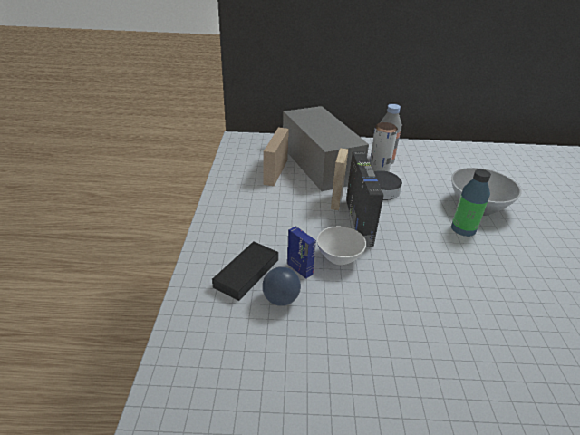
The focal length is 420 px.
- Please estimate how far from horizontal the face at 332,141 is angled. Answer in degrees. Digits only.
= 0
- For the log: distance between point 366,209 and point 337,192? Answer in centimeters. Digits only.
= 13.8
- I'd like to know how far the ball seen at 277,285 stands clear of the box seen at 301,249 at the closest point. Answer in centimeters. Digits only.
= 3.5
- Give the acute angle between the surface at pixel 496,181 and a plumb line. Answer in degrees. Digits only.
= 28
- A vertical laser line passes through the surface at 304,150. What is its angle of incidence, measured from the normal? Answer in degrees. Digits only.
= 90
